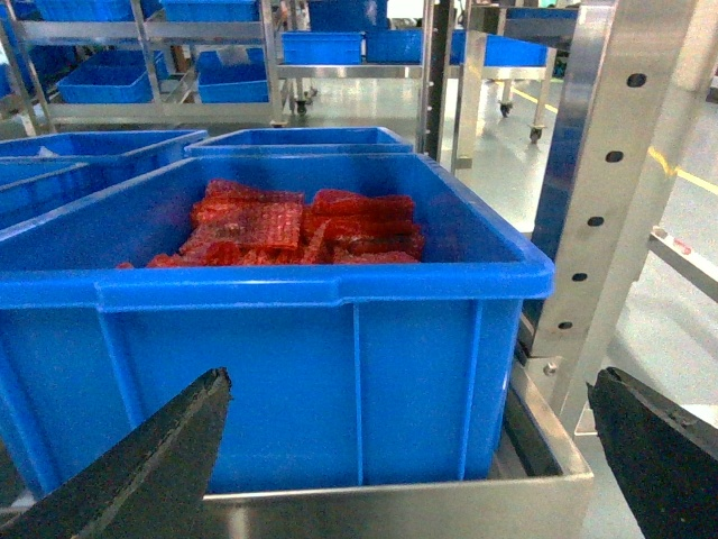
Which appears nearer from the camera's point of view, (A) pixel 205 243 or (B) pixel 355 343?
(B) pixel 355 343

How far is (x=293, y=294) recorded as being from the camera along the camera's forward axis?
0.745ft

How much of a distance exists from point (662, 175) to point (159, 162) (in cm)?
77.6

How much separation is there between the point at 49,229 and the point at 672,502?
390mm

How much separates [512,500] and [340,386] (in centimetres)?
14.7

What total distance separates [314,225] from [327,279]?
0.36 metres

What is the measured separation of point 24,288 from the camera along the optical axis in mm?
224

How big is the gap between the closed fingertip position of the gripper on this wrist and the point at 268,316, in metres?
0.15

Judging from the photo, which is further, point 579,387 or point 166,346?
point 579,387

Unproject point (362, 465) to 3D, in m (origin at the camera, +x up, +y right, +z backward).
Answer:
(-0.122, -0.002, -0.296)

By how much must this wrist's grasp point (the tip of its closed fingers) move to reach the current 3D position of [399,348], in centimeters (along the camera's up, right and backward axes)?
(-1.7, 1.0, -15.6)

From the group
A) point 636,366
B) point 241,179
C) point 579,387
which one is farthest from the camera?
point 636,366

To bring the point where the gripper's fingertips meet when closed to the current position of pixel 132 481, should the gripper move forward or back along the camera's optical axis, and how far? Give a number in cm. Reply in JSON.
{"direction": "back", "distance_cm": 3.5}

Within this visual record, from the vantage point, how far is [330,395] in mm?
270

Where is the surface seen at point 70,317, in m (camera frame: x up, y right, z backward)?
(-0.020, -0.158, -0.240)

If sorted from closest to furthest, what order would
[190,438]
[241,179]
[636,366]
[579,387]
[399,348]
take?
[190,438], [399,348], [579,387], [241,179], [636,366]

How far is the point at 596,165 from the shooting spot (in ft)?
1.05

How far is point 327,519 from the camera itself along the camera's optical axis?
0.30 m

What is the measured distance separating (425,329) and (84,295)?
0.18 metres

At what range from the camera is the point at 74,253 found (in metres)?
0.36

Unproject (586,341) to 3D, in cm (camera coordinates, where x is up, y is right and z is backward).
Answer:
(-6.3, 21.9, -44.8)

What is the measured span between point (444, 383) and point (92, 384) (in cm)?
20.5

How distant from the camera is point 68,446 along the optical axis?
281 mm

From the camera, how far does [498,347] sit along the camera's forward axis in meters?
0.26

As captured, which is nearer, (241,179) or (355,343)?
(355,343)

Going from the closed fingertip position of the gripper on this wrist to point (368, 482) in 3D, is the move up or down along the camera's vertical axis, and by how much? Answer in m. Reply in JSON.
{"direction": "down", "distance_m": 0.114}

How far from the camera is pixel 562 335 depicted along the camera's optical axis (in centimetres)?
40.3
